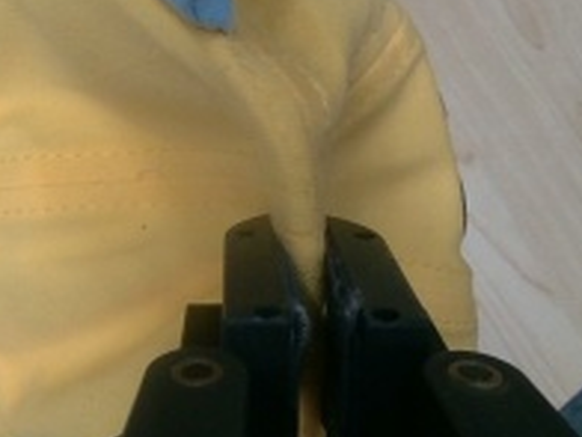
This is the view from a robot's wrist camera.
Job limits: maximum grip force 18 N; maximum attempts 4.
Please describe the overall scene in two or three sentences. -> A black two-jaw gripper is pinching a fold of yellow fabric that has visible lines of stitching. The fabric lies on a pale surface with a wood-grain pattern. A small piece of something blue is visible at the top of the view.
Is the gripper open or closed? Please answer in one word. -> Closed
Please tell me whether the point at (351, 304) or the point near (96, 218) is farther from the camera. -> point near (96, 218)
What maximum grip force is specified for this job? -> 18 N
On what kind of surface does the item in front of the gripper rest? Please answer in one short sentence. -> It rests on a pale surface with a wood-grain appearance.
